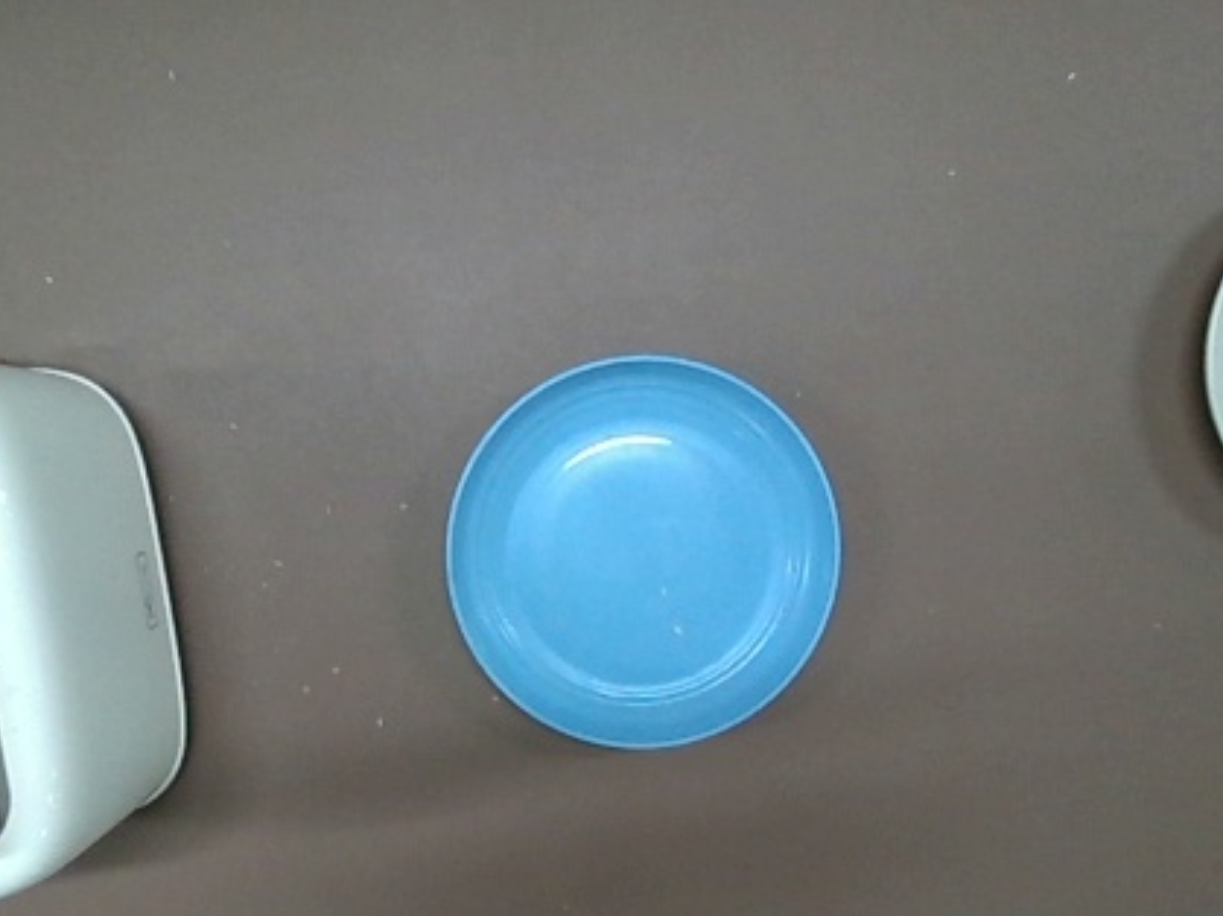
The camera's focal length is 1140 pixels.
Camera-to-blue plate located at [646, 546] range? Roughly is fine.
Roughly 58 cm
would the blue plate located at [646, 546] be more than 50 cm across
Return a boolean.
False
